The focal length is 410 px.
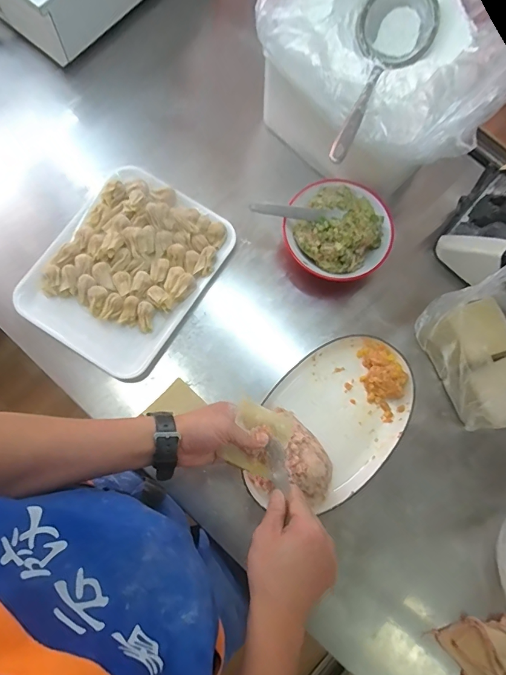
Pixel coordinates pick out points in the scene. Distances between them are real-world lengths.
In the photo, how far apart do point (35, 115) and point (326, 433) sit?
972 mm

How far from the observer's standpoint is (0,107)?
0.979 meters

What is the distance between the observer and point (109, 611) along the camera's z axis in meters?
0.265

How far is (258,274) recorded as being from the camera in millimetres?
718

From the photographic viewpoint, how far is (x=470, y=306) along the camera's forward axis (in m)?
0.618

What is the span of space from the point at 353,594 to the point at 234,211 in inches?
30.27

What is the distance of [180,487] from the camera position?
0.597m

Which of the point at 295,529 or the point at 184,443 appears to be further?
the point at 184,443

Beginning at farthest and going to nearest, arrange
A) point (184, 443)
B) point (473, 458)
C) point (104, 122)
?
1. point (104, 122)
2. point (473, 458)
3. point (184, 443)

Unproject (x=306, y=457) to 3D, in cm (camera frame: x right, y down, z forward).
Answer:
(7.4, 17.0, 54.8)

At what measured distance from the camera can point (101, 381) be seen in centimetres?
156.8

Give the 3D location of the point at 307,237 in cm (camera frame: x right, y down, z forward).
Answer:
(8.4, -15.0, 66.7)

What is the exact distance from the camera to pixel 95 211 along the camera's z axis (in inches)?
27.96

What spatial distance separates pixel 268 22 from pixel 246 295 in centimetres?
36.8

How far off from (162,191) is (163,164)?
117 millimetres

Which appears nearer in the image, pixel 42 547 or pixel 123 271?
pixel 42 547

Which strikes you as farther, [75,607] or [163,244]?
[163,244]

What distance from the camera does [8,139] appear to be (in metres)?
1.054

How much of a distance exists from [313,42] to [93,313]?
489mm

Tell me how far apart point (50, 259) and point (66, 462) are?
428mm

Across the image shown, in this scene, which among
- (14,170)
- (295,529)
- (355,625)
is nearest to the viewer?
(295,529)

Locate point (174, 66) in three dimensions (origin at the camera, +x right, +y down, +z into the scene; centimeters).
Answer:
(-16.4, -54.3, 90.4)

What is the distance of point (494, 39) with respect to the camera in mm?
586
